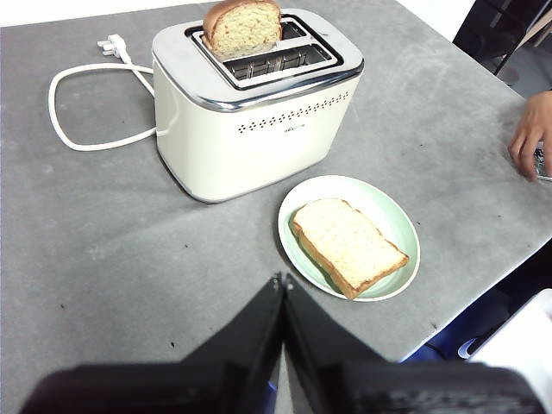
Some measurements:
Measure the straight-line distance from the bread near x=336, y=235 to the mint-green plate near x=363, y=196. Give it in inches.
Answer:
~4 inches
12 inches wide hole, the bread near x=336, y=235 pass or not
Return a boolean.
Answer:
true
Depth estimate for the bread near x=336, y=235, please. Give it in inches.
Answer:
~21 inches
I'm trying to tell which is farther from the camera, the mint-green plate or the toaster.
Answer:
the mint-green plate
